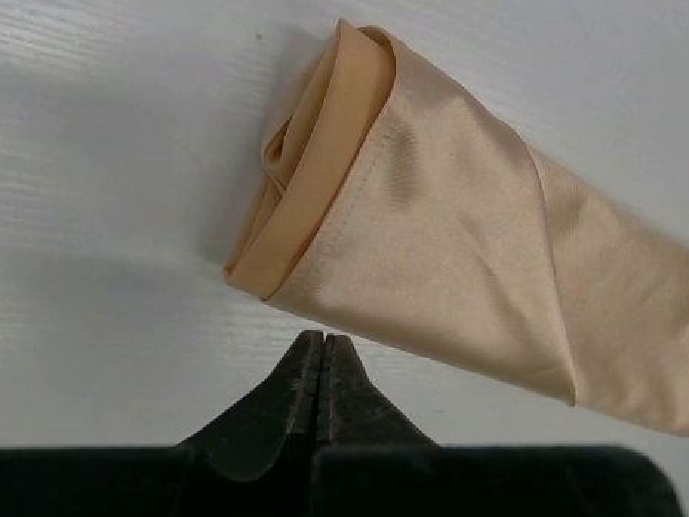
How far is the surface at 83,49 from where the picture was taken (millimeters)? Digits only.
164
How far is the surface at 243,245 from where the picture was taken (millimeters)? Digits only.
191
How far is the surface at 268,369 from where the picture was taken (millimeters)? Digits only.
209
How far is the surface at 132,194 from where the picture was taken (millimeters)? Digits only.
178
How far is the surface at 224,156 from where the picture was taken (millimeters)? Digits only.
185
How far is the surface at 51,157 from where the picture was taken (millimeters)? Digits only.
168
